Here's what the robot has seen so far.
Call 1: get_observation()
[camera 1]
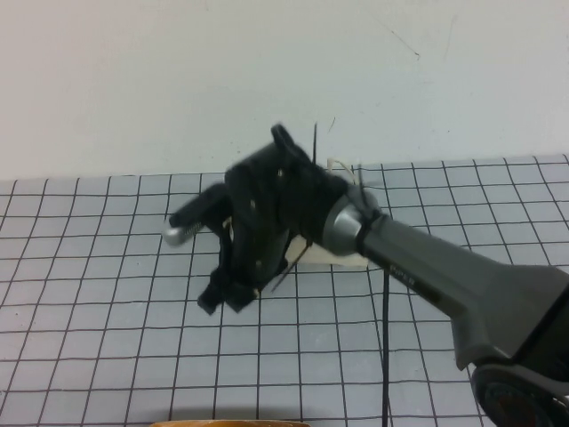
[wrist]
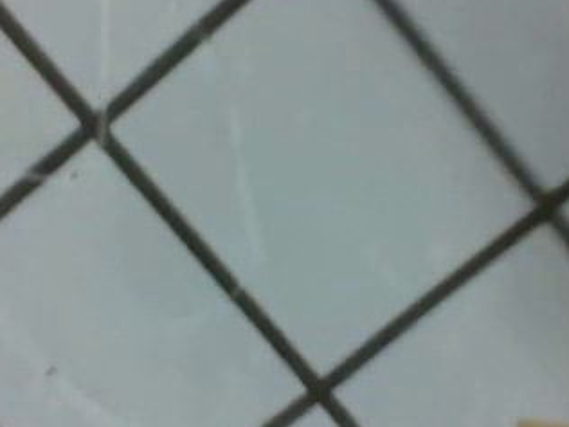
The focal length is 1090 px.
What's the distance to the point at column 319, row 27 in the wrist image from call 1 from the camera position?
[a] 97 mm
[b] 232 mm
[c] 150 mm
c

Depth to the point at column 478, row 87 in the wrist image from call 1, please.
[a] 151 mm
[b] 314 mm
a

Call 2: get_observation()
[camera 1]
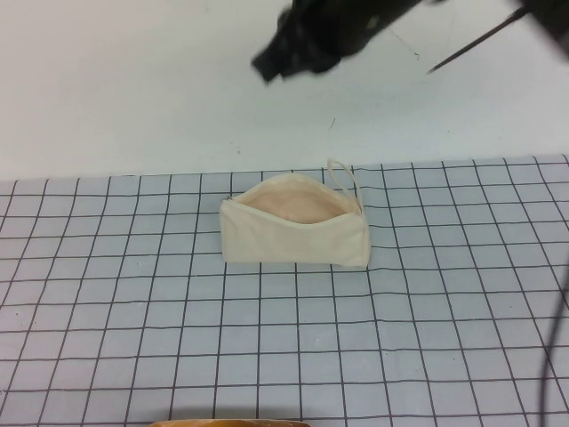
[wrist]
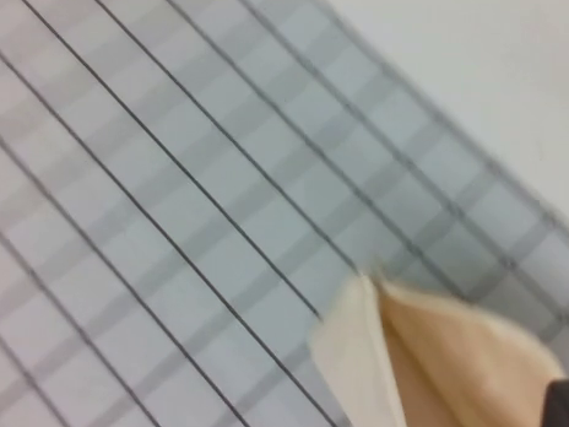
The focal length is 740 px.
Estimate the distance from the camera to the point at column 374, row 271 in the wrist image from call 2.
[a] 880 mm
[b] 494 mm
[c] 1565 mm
b

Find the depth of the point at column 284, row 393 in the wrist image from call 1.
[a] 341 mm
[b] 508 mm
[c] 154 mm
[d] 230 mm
c

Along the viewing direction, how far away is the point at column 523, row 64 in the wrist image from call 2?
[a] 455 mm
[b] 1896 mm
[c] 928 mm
a

